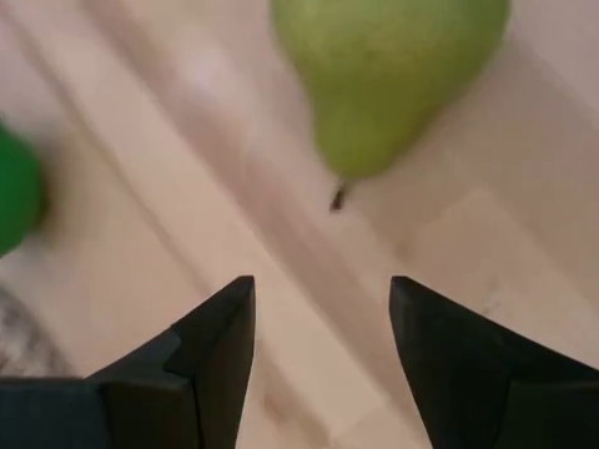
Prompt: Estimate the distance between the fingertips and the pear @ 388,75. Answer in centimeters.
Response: 7.6 centimetres

